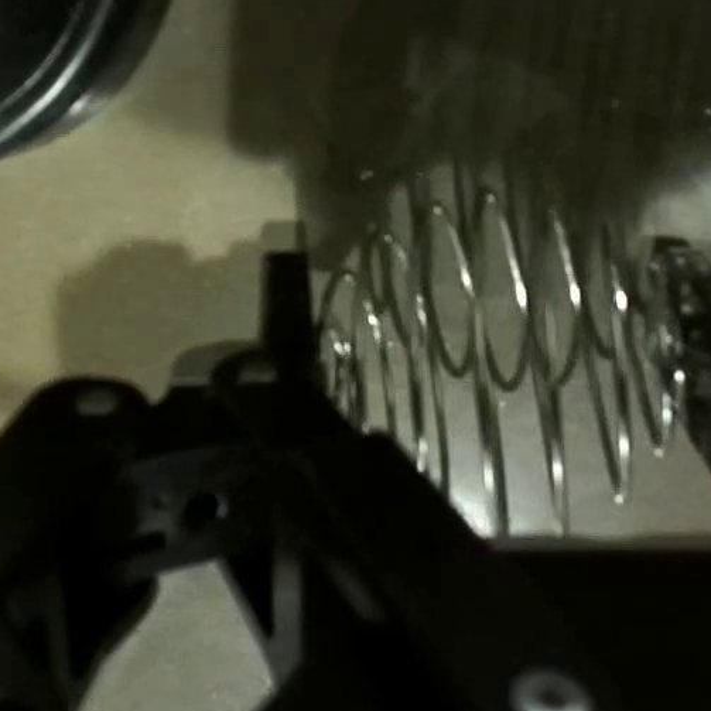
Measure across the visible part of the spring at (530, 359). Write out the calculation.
Physical size ≈ 6.0 cm
Edges: (371, 228), (638, 448)
Apparent size = √((638 - 371)² + (448 - 228)²) = 346 px
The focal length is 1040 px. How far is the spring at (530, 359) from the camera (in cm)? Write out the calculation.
Depth = focal length × physical size / apparent size = 1040 × 6.0 / 346 = 18.0 cm
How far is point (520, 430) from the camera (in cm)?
18.5
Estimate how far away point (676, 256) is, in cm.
16.3
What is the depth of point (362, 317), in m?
0.187
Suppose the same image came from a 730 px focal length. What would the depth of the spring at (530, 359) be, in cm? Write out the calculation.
Depth = focal length × physical size / apparent size = 730 × 6.0 / 346 = 12.7 cm
